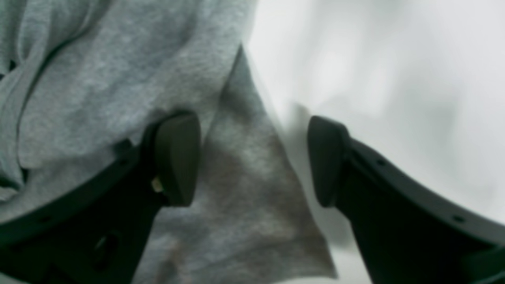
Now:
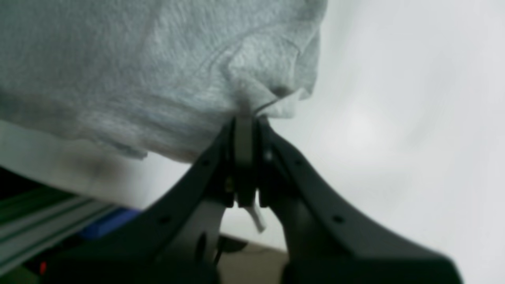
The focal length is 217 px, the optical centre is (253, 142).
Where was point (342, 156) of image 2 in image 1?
out of view
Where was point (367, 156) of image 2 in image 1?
out of view
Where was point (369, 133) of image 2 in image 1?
out of view
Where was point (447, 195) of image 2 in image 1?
out of view
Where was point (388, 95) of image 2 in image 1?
out of view
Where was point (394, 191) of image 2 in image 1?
out of view
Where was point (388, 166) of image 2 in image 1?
out of view
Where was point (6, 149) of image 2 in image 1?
out of view
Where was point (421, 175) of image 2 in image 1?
out of view
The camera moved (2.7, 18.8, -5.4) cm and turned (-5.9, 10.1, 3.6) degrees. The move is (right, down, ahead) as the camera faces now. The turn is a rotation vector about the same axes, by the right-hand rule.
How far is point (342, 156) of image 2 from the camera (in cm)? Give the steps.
In image 1: out of view, so can't triangulate
Depth: about 22.3 cm
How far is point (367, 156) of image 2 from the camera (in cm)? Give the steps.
In image 1: out of view, so can't triangulate
Depth: about 22.5 cm
